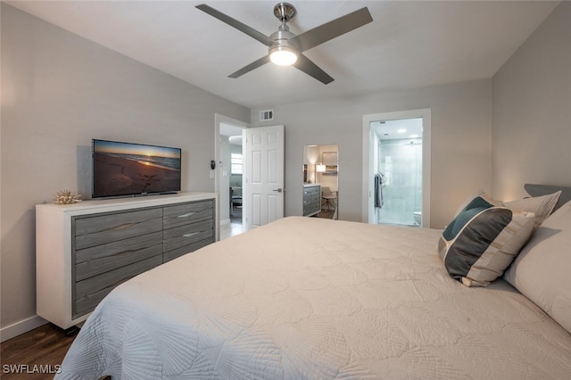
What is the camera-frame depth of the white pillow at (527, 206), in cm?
126.9
